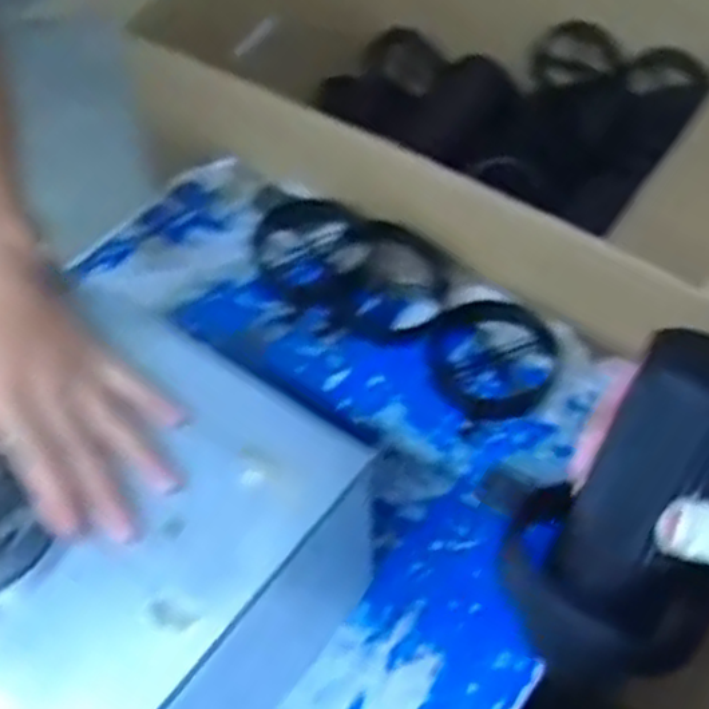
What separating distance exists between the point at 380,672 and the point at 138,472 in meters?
0.216

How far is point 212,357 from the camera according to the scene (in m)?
0.572

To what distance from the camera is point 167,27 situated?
1.595 meters

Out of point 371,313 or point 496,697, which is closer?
point 496,697

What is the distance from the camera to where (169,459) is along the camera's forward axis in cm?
52.1

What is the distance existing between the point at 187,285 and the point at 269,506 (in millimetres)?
348

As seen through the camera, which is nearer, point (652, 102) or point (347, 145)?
point (347, 145)

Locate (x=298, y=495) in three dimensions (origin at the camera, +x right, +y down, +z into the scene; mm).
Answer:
(-29, 73, 504)

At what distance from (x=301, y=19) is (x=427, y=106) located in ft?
0.917

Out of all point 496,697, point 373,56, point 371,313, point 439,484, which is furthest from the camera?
point 373,56

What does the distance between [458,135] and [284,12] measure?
356 mm

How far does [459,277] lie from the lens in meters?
0.814

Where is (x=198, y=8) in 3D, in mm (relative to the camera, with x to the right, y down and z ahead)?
(-234, -521, 1535)

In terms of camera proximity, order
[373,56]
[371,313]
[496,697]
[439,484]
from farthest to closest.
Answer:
1. [373,56]
2. [371,313]
3. [439,484]
4. [496,697]

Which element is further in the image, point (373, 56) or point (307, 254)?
point (373, 56)

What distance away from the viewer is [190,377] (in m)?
0.557

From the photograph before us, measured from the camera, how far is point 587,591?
43.5 centimetres

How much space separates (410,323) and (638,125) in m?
0.551

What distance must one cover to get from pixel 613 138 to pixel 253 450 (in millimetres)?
832

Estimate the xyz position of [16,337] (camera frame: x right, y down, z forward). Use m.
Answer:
(-0.175, -0.008, 0.522)

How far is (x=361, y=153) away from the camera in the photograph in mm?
800

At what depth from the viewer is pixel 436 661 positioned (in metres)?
0.618

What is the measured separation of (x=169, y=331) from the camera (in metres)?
0.583
